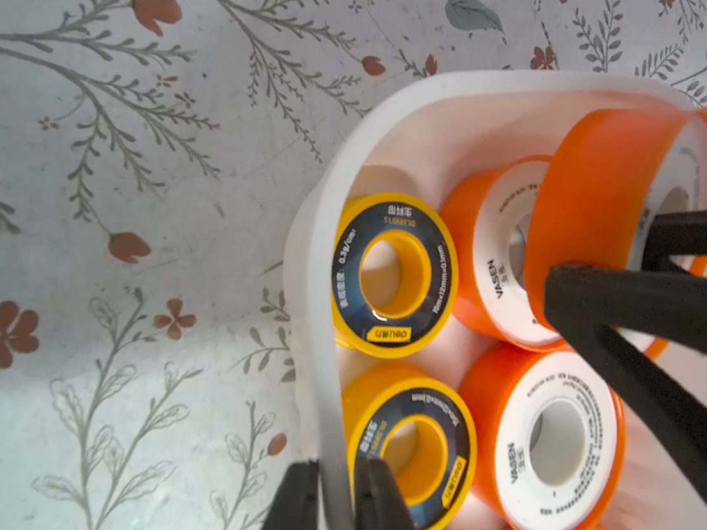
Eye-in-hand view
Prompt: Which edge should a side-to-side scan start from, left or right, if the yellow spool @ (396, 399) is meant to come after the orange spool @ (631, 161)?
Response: right

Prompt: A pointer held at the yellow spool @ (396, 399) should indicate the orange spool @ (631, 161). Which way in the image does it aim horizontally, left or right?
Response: right

